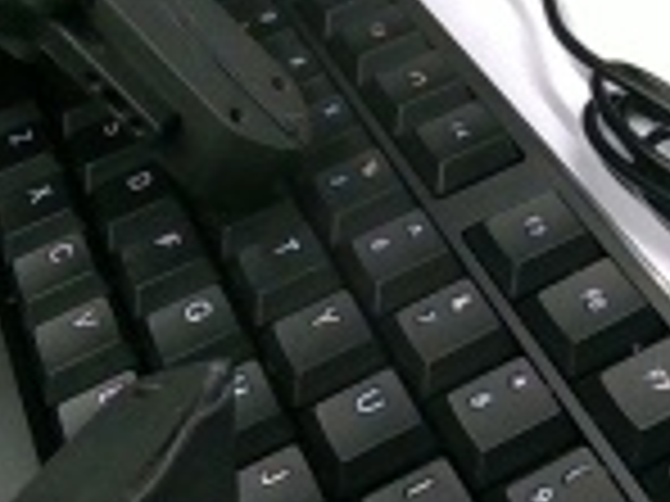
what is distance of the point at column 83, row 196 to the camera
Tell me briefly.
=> That's 8.2 inches.
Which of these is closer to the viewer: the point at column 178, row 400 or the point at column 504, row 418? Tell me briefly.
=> The point at column 178, row 400 is closest.
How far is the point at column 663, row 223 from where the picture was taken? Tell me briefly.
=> Close to 7.6 inches.
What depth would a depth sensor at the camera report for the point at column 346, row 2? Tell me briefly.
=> The point at column 346, row 2 sits about 8.9 inches away.
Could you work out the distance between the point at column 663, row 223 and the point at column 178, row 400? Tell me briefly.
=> Approximately 5.3 inches.
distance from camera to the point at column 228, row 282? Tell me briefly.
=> It's roughly 7.3 inches from the lens.
